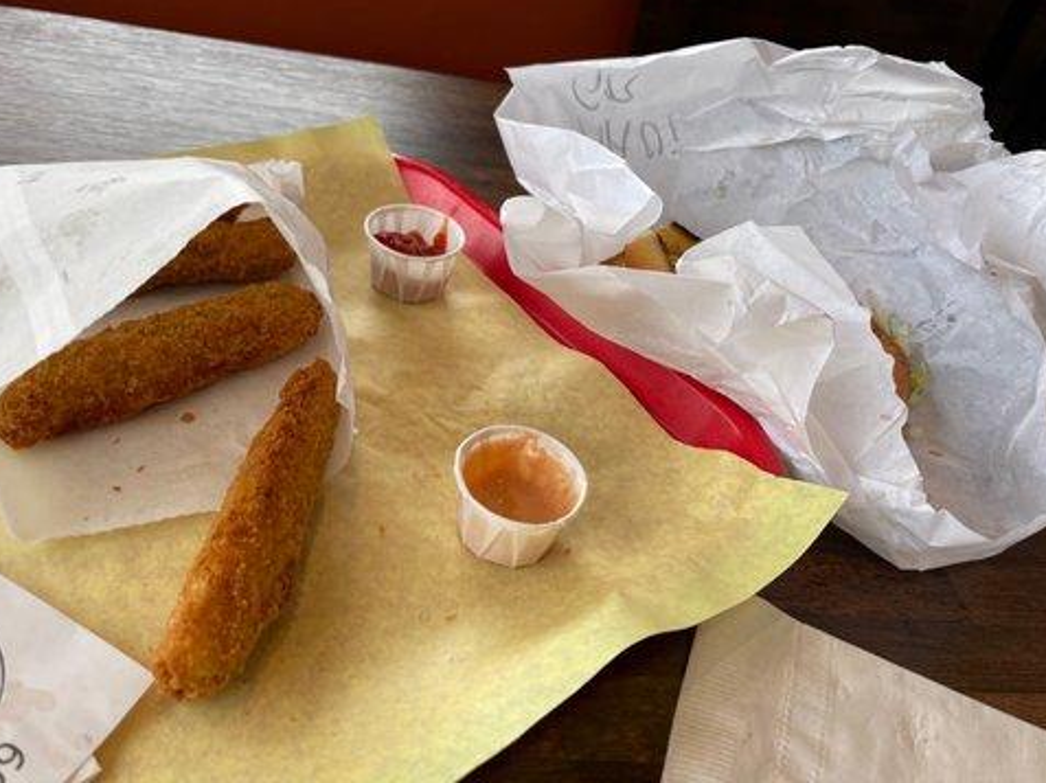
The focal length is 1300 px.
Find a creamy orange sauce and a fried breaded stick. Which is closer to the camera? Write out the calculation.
Creamy orange sauce: pixel (518, 479), depth: about 48.9 cm
Fried breaded stick: pixel (253, 540), depth: about 44.4 cm
Compare the depths: 44.4 < 48.9
Closer to the camera: fried breaded stick
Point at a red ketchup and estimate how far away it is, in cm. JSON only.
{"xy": [415, 242], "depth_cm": 59.7}
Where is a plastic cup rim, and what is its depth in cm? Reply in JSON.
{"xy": [549, 441], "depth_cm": 49.0}
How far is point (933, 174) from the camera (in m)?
0.611
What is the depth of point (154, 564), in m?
0.457
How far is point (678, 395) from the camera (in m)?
0.552
